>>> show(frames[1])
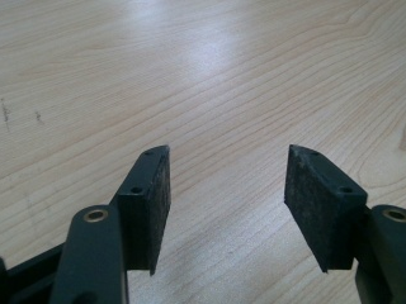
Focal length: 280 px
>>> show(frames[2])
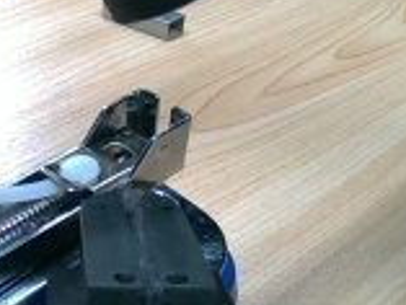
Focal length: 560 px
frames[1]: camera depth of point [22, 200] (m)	0.158
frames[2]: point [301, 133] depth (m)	0.200
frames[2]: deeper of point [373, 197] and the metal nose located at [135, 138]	point [373, 197]
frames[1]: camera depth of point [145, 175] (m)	0.082
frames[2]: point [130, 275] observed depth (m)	0.077
